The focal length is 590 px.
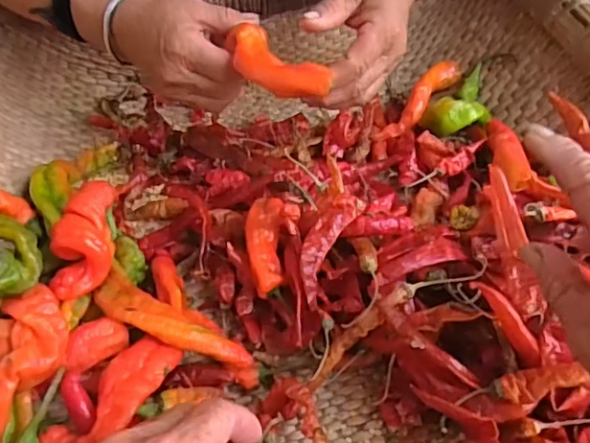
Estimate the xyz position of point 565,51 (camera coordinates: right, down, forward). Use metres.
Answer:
(0.241, -0.151, 0.521)

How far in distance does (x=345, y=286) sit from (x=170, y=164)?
226 millimetres

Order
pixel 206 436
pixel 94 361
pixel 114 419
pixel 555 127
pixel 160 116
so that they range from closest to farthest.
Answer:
pixel 206 436 → pixel 114 419 → pixel 94 361 → pixel 555 127 → pixel 160 116

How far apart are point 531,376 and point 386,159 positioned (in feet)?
0.794

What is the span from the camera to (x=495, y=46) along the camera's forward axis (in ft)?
1.909

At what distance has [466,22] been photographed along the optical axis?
61.3 cm

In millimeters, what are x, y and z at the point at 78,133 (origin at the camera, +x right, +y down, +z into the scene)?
(-211, -85, 569)

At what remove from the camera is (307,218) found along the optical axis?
41.5cm

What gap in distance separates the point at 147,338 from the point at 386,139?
0.292 metres

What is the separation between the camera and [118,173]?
54.4cm

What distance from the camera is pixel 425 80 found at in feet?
1.875

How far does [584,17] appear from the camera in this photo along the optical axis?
0.508m

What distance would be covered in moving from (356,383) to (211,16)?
285 millimetres

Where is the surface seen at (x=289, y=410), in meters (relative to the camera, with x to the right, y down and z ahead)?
(-0.003, 0.117, 0.364)

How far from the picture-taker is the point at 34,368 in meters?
0.337

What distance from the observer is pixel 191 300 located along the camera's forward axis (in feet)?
1.431

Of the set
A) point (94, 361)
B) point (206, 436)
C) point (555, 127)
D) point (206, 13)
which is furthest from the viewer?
point (555, 127)

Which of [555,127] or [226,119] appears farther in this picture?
[226,119]

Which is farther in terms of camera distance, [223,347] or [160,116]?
[160,116]

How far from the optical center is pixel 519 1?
1.846 ft

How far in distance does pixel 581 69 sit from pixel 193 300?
1.253ft

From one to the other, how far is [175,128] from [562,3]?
38.4cm

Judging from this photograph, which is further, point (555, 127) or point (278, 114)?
point (278, 114)
